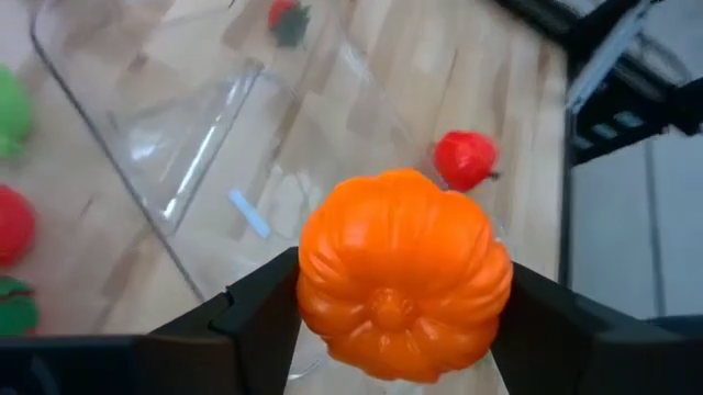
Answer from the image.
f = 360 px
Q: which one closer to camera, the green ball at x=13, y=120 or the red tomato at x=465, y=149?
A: The green ball
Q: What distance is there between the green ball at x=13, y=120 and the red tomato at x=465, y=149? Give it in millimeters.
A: About 320 millimeters
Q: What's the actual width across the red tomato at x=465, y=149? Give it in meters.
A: About 0.056 meters
